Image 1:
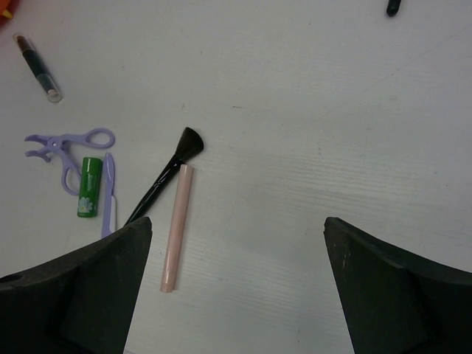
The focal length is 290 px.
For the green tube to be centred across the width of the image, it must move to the right.
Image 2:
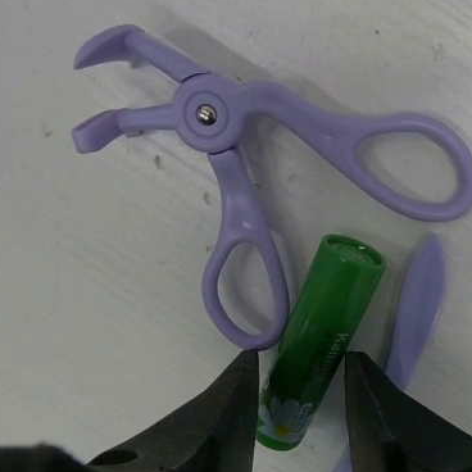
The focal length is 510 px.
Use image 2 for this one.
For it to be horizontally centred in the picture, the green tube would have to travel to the left.
